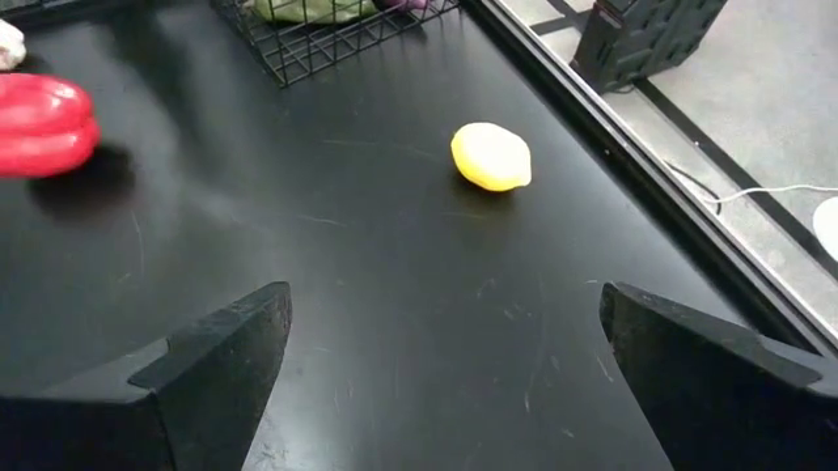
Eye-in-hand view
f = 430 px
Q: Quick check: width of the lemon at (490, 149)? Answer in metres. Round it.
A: Looks like 0.06 metres.
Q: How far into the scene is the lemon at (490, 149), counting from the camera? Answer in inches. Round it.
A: Depth: 13 inches.
